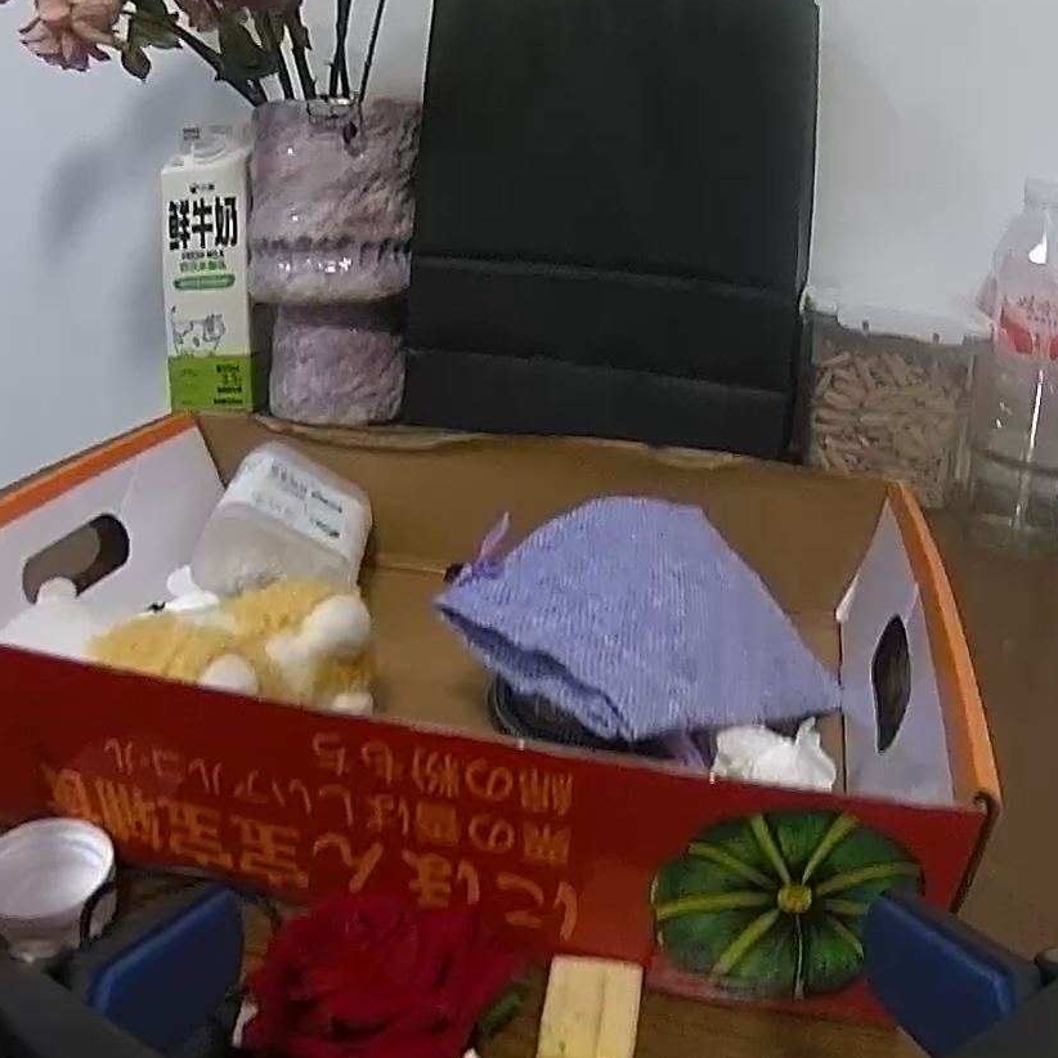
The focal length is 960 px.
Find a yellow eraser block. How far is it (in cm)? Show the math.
Position in the image: (588, 1026)
Edge pixels: (540, 1020), (638, 1032)
Apparent size = √((638 − 540)² + (1032 − 1020)²) = 99 px
Physical size ≈ 2.3 cm
Distance = focal length × physical size ÷ apparent size = 960 × 2.3 ÷ 99 = 22.3 cm
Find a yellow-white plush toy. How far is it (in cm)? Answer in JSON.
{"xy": [247, 640], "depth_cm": 27.4}
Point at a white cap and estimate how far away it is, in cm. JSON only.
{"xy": [44, 878], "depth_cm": 23.2}
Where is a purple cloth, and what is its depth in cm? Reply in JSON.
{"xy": [633, 614], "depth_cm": 29.1}
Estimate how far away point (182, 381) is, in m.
0.716
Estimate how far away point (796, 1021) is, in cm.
22.6
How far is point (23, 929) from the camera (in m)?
0.221
